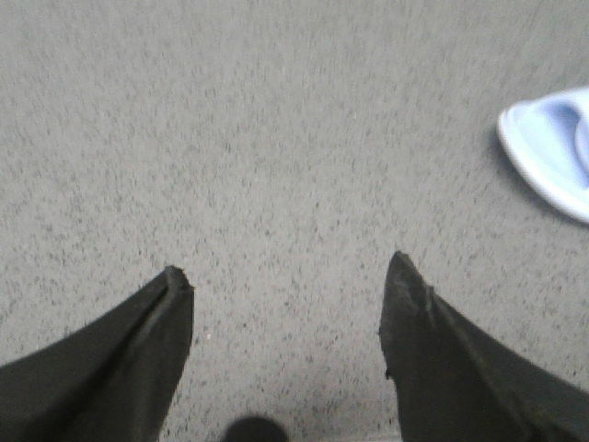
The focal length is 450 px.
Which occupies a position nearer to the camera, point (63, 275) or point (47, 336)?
point (47, 336)

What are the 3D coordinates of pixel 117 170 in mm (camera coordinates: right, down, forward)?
(-133, -22, 339)

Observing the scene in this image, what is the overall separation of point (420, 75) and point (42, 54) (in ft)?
1.109

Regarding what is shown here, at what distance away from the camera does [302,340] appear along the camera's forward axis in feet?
0.881

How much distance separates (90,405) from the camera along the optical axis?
6.8cm

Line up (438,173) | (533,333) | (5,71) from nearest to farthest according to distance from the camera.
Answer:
(533,333), (438,173), (5,71)

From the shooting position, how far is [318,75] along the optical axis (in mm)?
391

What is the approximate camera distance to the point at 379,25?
1.397 ft

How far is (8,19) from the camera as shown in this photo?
44.2 cm

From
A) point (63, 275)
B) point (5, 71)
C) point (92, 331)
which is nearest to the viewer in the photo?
point (92, 331)

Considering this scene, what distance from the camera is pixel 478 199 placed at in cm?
31.9

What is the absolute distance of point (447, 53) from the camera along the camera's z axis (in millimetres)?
403

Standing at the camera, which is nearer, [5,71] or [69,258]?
[69,258]

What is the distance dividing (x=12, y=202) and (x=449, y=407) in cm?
33.6

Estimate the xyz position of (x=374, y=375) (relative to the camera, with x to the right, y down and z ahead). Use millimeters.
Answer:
(45, 99, 257)

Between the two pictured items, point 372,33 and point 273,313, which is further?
point 372,33

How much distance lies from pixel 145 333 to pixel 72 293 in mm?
233

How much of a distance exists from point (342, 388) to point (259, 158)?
171mm

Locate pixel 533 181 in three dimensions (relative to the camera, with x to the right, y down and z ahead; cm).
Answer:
(15.5, -1.2, 29.7)

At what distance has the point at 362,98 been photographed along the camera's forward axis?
1.231ft

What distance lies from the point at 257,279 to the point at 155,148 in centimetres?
13.8

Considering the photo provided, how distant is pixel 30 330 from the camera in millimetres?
274
